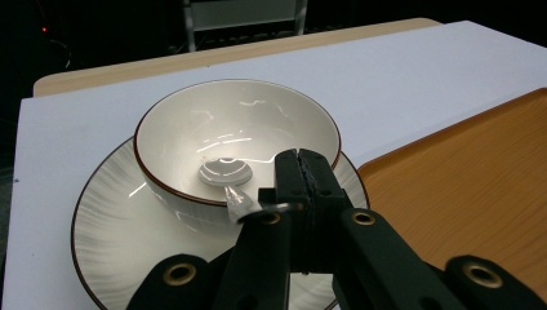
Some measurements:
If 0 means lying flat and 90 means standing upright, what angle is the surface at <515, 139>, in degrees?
1°
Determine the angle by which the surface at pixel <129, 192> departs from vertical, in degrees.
50°
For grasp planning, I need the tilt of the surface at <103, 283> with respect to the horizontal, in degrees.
56°
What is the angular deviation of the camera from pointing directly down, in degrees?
46°
